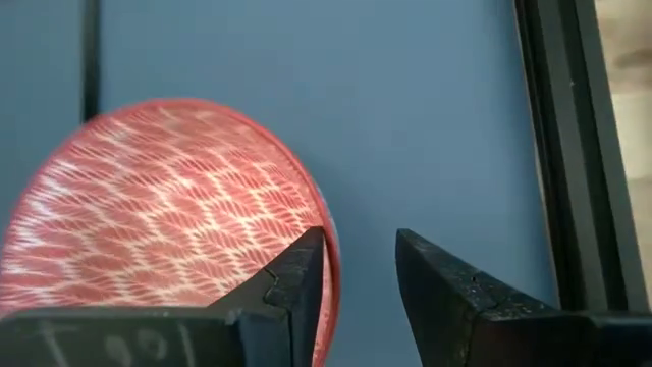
Prompt: Which way is the pink-red speckled bowl near (163, 213) from the gripper, left or right?
Response: left

